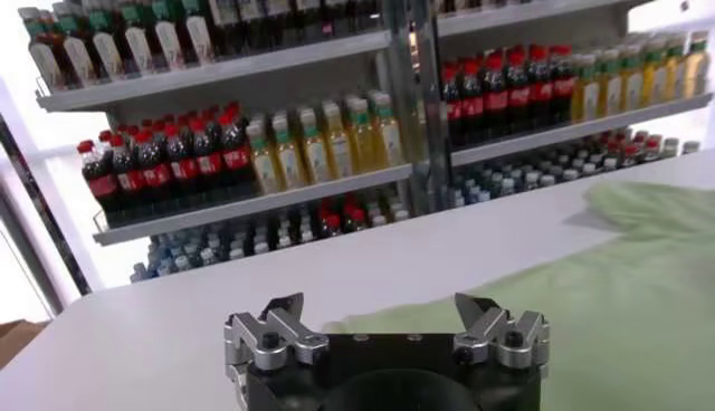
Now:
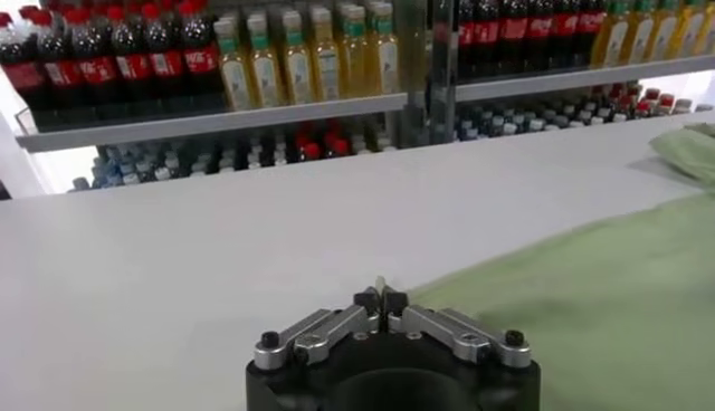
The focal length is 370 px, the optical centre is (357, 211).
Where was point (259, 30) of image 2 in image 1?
[282, 129]
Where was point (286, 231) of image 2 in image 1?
[313, 289]
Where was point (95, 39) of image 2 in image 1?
[154, 151]
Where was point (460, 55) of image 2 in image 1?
[452, 128]
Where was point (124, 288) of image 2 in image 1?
[204, 338]
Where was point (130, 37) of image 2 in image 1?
[181, 146]
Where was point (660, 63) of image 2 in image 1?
[637, 111]
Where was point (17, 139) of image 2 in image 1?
[93, 236]
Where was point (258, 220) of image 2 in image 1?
[293, 283]
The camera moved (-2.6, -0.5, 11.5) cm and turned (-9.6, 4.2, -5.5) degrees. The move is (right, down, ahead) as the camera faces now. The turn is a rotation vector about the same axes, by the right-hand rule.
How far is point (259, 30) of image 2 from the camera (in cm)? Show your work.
Match in image 1: (282, 129)
Lens distortion: small
With the camera's turn undone = (282, 129) rotated by (9.6, -4.2, 5.5) degrees = (260, 50)
Disparity in y = 50 - 30 = 20 px
Pixels from centre = 50 - 211 = -161 px
Depth = (focal length × move down - pixels from centre × move ahead) / disparity = (370 × (-0.5) - (-161) × 11.5) / 20 = (-185 - (-1851.5)) / 20 = 1666.5 / 20 = 83.3 cm
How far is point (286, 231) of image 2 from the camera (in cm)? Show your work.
Match in image 1: (313, 289)
Lens distortion: small
With the camera's turn undone = (313, 289) rotated by (9.6, -4.2, 5.5) degrees = (282, 221)
Disparity in y = 221 - 231 = -10 px
Pixels from centre = 221 - 211 = 10 px
Depth = (focal length × move down - pixels from centre × move ahead) / disparity = (370 × (-0.5) - 10 × 11.5) / (-10) = (-185 - 115) / (-10) = -300 / (-10) = 30.0 cm
